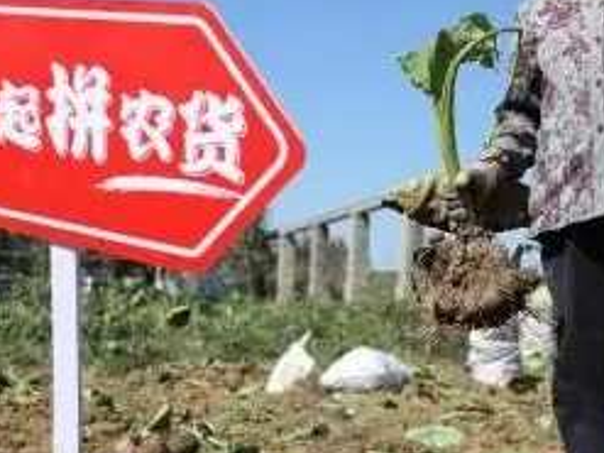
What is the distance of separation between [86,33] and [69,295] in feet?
1.83

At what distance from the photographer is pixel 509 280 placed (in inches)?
99.6

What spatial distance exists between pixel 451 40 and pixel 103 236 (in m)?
1.10

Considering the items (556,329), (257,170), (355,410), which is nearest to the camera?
(257,170)

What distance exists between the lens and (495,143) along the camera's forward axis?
8.43 feet

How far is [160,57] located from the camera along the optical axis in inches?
82.5

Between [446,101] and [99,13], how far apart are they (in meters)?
0.98

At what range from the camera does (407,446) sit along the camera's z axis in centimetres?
403

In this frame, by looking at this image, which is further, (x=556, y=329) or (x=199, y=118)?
(x=556, y=329)

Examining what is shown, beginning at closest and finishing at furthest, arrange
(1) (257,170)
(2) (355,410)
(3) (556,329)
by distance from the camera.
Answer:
(1) (257,170)
(3) (556,329)
(2) (355,410)

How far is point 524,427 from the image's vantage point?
4271 millimetres

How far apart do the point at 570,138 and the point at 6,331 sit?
23.8ft

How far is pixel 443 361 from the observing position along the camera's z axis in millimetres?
6764

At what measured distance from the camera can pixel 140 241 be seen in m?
2.10

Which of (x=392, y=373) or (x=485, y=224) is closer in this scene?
(x=485, y=224)

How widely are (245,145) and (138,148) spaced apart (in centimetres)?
23

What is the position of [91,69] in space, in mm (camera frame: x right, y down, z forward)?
(-444, -333, 2111)

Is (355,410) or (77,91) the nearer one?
(77,91)

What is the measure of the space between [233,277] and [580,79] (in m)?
15.8

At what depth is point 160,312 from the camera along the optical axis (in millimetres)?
9767

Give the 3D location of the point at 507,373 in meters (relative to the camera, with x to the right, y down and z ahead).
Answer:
(1.15, 0.81, 5.56)

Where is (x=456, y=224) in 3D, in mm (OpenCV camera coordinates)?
(405, -7, 2587)

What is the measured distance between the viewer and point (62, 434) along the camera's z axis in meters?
2.19
